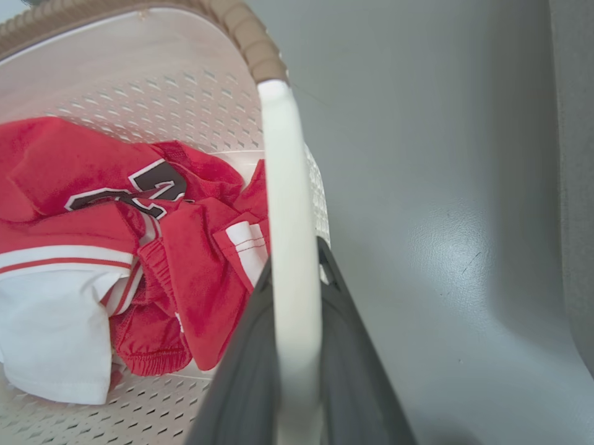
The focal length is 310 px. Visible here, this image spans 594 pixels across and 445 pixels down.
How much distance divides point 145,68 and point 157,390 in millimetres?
215

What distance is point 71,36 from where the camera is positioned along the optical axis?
0.400 feet

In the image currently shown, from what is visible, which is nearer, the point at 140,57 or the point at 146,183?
the point at 140,57

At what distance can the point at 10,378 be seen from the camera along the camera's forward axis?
7.72 inches

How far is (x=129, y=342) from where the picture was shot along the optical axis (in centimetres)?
21.6

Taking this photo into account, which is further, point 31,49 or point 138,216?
point 138,216

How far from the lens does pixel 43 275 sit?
19.1cm

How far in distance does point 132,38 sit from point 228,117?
6.7cm

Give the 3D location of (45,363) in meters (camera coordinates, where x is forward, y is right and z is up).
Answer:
(0.199, -0.173, -0.098)

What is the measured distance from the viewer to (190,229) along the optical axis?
0.202 metres

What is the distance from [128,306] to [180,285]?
0.057 metres

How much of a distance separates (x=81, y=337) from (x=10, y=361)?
51 mm

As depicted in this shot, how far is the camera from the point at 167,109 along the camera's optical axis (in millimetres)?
180

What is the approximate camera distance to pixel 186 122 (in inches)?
7.67

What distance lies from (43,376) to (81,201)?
0.125 meters

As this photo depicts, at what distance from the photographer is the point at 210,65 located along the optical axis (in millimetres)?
139

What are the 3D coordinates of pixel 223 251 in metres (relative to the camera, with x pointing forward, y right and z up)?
(0.207, -0.050, -0.020)

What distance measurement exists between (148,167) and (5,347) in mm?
156

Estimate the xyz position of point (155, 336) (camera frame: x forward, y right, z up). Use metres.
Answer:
(0.219, -0.104, -0.084)

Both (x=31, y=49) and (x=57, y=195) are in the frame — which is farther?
(x=57, y=195)

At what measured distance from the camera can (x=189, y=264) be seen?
0.199 m
